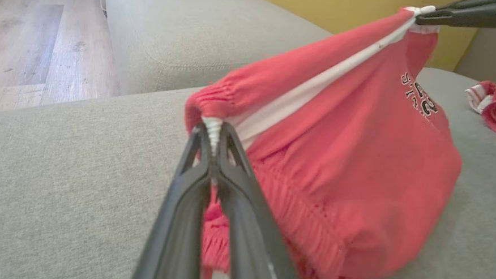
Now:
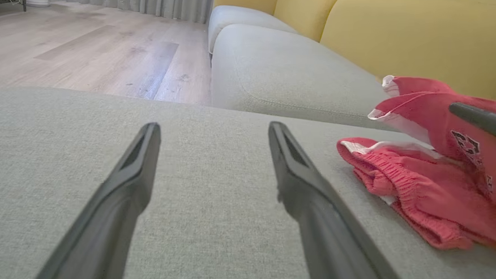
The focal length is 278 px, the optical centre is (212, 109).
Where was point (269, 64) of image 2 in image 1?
[172, 16]
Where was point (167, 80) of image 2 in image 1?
[58, 53]
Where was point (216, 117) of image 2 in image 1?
[113, 119]
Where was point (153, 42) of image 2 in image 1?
[30, 7]
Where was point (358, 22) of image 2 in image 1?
out of view
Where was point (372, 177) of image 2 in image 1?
moved
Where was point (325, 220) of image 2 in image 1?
on the gripper
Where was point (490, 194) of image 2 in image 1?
moved
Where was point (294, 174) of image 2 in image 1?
on the gripper
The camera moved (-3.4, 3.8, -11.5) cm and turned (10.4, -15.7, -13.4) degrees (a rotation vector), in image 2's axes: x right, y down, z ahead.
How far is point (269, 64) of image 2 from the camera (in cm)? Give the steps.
In image 1: (172, 16)
Lens distortion: small
Corrected for the turn = (172, 16) rotated by (-10.4, 15.7, 13.4) degrees = (264, 71)
Parallax in y = 71 - 64 = 7 px, too small to triangulate
Estimated depth ≈ 82.0 cm
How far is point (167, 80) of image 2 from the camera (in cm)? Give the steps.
In image 1: (58, 53)
Lens distortion: small
Corrected for the turn = (58, 53) rotated by (-10.4, 15.7, 13.4) degrees = (158, 85)
Parallax in x = 158 - 167 = -9 px, too small to triangulate
Estimated depth ≈ 154.2 cm
